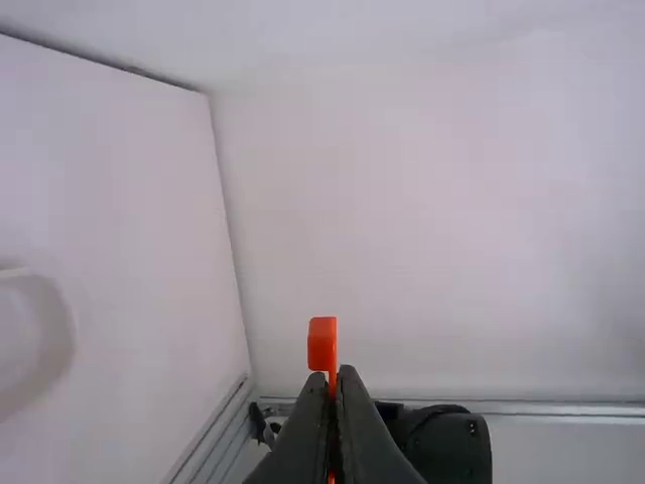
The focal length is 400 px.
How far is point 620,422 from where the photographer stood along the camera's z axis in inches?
32.91

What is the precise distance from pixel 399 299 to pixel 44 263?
26.90 inches

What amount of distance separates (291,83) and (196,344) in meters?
0.589

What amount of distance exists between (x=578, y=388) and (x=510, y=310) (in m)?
0.237

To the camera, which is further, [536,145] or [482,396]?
[482,396]

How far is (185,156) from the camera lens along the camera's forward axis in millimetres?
793

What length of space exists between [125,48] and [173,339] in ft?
1.578

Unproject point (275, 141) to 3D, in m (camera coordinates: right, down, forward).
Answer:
(-0.127, -0.238, 0.898)

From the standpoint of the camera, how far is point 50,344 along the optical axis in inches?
17.86

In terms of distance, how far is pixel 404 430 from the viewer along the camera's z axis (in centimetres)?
27.9

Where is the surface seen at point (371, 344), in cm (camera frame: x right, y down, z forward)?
(9.8, 23.9, 95.7)

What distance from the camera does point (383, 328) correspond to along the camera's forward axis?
0.942 meters

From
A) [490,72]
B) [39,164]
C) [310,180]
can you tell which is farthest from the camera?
[310,180]

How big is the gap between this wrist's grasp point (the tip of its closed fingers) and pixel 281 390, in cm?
100.7

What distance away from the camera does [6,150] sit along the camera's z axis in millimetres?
435

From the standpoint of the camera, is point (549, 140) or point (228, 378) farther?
point (228, 378)

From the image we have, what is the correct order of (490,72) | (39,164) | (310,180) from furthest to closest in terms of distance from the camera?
(310,180)
(490,72)
(39,164)

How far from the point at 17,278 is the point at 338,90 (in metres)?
0.666

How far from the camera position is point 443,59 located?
2.589 feet

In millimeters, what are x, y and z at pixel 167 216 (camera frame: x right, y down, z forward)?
(-300, -54, 720)

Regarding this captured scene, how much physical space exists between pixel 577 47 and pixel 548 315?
21.17 inches

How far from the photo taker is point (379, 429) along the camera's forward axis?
0.213ft

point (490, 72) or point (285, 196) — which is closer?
point (490, 72)

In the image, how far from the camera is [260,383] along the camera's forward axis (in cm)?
103.9

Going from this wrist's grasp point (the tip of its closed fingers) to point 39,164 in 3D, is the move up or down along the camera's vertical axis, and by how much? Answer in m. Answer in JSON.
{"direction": "up", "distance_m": 0.133}

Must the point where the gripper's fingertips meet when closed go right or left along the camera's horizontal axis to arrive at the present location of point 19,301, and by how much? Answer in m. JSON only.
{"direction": "left", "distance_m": 0.346}

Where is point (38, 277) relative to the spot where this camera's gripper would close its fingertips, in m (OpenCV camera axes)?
(-0.320, 0.000, 0.330)
